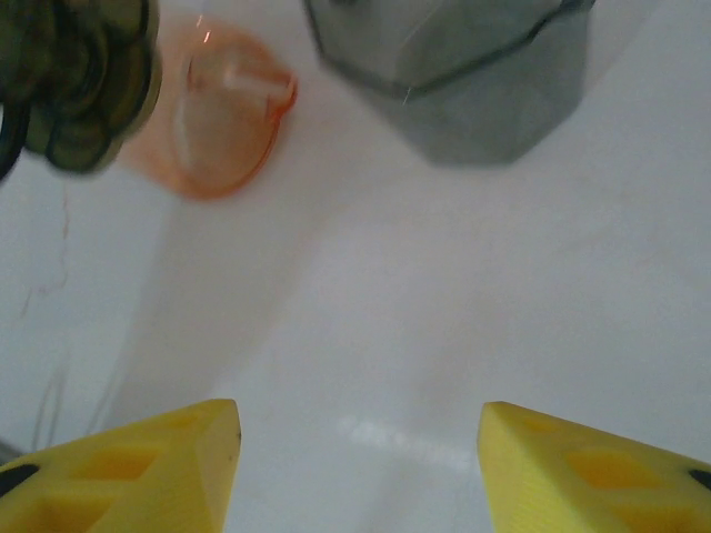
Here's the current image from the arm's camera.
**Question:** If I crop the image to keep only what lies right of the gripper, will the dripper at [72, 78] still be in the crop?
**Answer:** No

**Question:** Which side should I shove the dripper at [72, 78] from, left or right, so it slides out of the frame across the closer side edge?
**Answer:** Right

